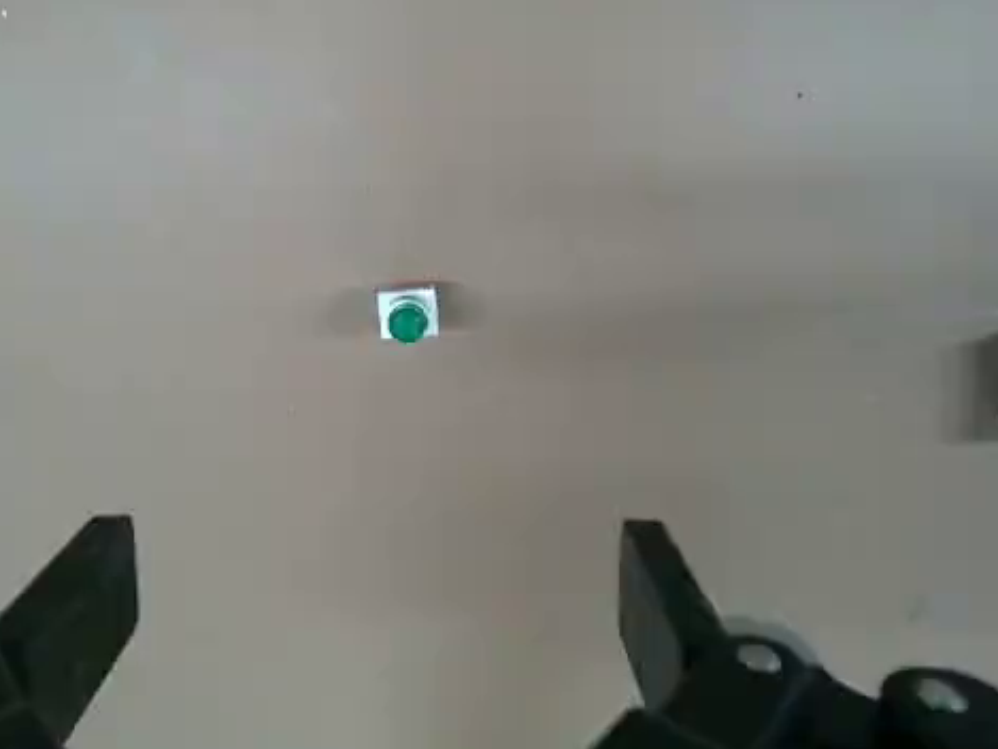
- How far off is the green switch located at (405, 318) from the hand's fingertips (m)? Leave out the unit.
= 0.345
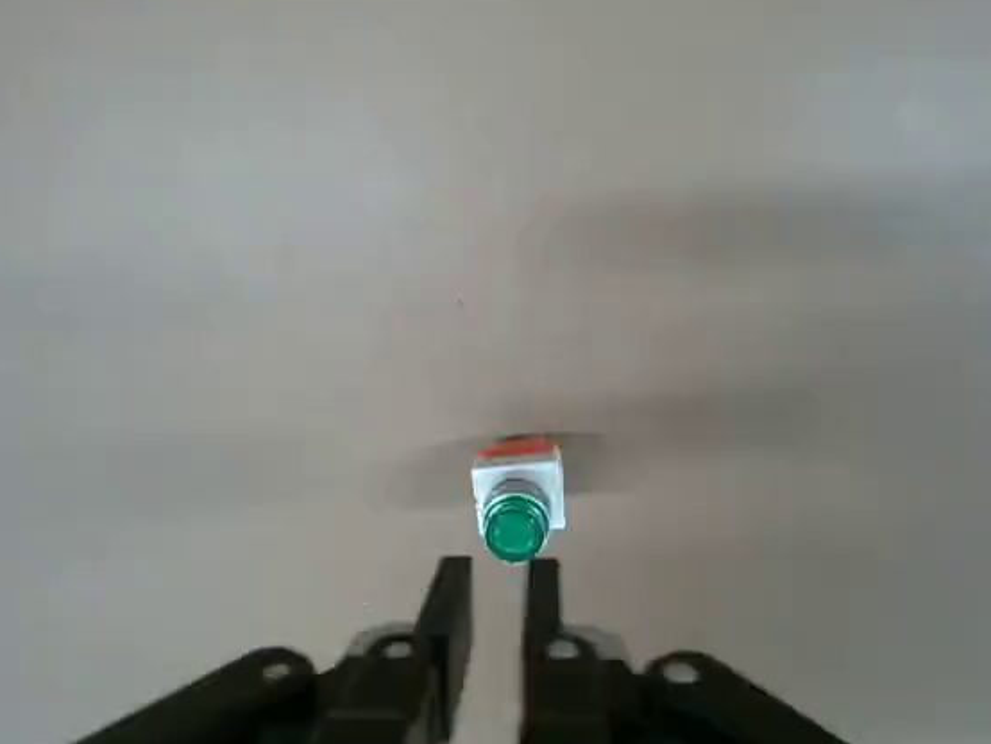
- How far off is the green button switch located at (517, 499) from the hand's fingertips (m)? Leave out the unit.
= 0.109
